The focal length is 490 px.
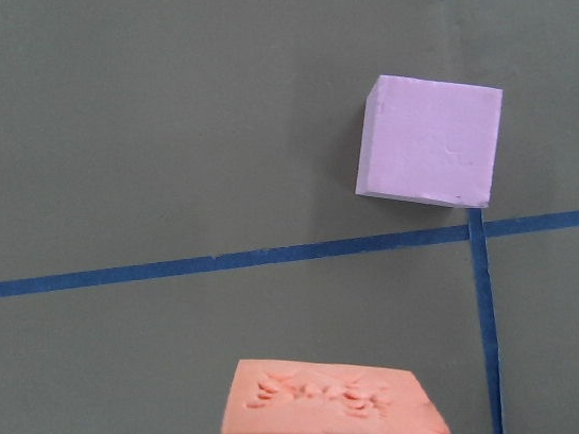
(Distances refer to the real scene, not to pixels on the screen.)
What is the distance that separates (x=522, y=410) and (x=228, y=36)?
0.298m

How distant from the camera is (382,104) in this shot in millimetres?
249

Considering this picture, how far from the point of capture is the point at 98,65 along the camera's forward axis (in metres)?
0.313

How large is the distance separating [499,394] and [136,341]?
0.232m

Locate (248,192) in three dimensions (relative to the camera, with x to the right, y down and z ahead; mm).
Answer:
(-26, -15, 312)

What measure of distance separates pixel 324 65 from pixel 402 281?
14.4 centimetres

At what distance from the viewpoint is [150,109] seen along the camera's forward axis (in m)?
0.313

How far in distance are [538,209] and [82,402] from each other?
31.4 cm

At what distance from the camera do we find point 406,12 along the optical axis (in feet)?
1.007

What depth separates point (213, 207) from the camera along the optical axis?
31.3 cm

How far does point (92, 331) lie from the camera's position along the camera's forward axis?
31.6 cm

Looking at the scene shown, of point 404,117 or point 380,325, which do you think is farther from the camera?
point 380,325

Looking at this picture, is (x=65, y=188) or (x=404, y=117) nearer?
(x=404, y=117)

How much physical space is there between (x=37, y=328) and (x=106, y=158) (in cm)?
11.8

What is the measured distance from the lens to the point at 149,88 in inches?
12.31

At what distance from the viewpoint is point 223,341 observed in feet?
1.027

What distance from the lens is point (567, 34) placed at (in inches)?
11.96

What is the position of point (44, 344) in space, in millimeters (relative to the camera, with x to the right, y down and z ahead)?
(-158, 82, 317)

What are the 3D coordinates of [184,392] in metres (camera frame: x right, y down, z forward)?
(-0.067, 0.112, 0.315)

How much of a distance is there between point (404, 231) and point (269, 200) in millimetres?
87
